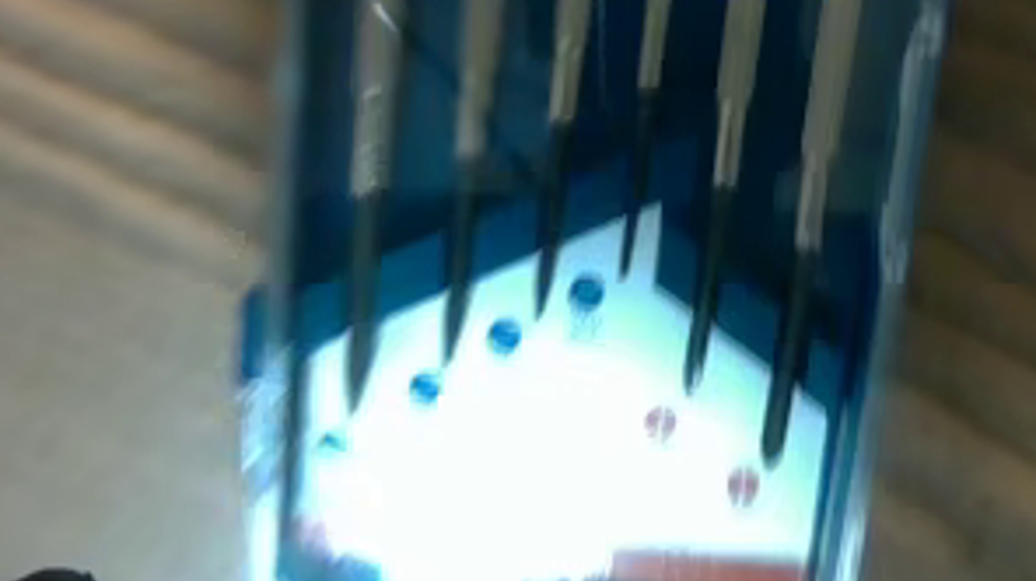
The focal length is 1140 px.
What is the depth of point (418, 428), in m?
0.141
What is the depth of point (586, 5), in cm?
12.7
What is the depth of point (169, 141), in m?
0.138
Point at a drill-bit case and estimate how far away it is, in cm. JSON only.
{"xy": [596, 169], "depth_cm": 13.2}
